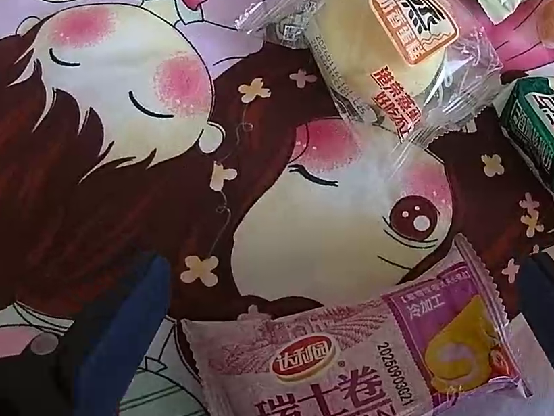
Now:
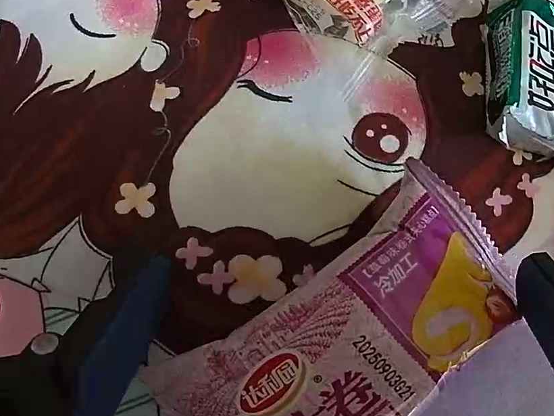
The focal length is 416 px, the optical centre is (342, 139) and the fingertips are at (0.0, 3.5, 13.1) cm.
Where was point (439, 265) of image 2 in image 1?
[460, 311]
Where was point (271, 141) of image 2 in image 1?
[320, 221]
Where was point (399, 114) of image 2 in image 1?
[430, 197]
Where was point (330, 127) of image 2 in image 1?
[372, 209]
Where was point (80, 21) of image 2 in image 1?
[139, 100]
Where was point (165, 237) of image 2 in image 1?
[227, 302]
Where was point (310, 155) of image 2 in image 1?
[354, 234]
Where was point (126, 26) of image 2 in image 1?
[183, 107]
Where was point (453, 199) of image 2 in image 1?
[478, 264]
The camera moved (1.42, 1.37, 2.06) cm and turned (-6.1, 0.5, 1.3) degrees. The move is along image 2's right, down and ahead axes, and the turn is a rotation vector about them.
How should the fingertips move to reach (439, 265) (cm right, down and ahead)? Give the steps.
Same point in image 1: (460, 311)
Lens distortion: too large to triangulate
Estimated depth: about 9.7 cm
Right of the camera: about 2.4 cm
Down from the camera: about 3.1 cm
Offset = (right, down, depth) - fingertips = (2.4, 3.1, 9.7) - (0.0, 3.5, 13.1) = (2.4, -0.4, -3.4) cm
Would the fingertips close on that exact spot? maybe
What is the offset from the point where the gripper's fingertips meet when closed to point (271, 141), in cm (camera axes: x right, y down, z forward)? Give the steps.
Same point in image 1: (320, 221)
Lens distortion: small
Without the rotation = (320, 221) rotated by (6.1, -0.5, -1.3) degrees = (318, 176)
Shift in x = 318 - 271 = 47 px
Pixels from centre = 318 - 342 = -24 px
Depth = (focal length * move right - pixels from centre * move ahead) / shift = (416 * 1.42 - (-24) * 2.06) / 47 = (590.72 - (-49.44)) / 47 = 640.16 / 47 = 13.6 cm
Right of the camera = (x - centre x) * depth / focal length = (271 - 342) * 13.6 / 416 = -2.3 cm
Down from the camera = (y - centre y) * depth / focal length = (141 - 139) * 13.6 / 416 = 0.1 cm
Offset = (right, down, depth) - fingertips = (-2.3, 0.1, 13.6) - (0.0, 3.5, 13.1) = (-2.3, -3.4, 0.5) cm
Would the fingertips close on that exact spot? no
